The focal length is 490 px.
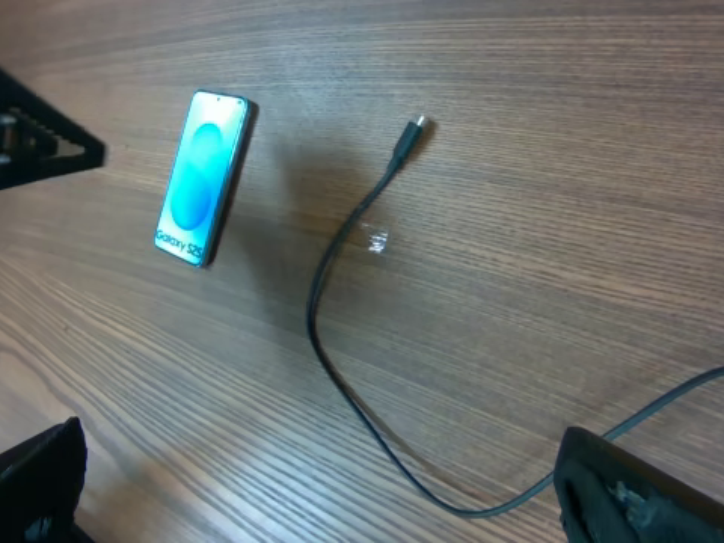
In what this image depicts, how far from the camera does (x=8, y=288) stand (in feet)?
1.835

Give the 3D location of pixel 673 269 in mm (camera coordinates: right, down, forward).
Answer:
(156, -1, 259)

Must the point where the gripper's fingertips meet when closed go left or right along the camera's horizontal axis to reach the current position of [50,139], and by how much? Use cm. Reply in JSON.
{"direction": "left", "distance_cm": 17.6}

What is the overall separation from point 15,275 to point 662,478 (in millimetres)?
665

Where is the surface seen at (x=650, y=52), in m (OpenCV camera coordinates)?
(0.152, -0.116, 0.269)

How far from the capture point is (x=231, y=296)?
15.45 inches

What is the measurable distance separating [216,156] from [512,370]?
279mm

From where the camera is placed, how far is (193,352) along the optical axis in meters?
0.409

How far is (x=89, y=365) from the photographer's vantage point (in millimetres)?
476

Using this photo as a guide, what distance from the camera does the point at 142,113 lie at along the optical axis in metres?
0.460

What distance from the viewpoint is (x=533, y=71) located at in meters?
0.296

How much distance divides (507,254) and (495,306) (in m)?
0.032

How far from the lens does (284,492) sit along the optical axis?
1.174 ft

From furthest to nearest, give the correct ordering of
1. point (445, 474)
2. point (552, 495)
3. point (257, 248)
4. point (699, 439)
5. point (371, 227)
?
point (257, 248) > point (371, 227) > point (445, 474) > point (552, 495) > point (699, 439)

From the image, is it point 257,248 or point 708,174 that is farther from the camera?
point 257,248

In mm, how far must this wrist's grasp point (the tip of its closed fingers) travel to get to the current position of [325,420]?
262

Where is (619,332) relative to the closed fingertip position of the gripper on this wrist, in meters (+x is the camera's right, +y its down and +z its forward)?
(0.143, -0.002, 0.174)

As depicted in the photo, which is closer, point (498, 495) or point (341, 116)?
point (498, 495)

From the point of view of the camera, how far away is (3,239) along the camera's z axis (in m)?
0.572

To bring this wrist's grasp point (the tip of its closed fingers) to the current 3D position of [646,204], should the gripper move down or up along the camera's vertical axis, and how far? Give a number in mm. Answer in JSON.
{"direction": "up", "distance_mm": 70}

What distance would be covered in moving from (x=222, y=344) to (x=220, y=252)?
0.076m

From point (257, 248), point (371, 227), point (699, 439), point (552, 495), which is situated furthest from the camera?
point (257, 248)

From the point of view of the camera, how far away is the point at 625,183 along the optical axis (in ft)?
0.889

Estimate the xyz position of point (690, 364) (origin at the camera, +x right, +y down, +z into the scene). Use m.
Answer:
(0.161, 0.046, 0.254)

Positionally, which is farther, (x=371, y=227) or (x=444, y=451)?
(x=371, y=227)

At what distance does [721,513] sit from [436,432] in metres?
0.253

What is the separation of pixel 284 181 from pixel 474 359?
191mm
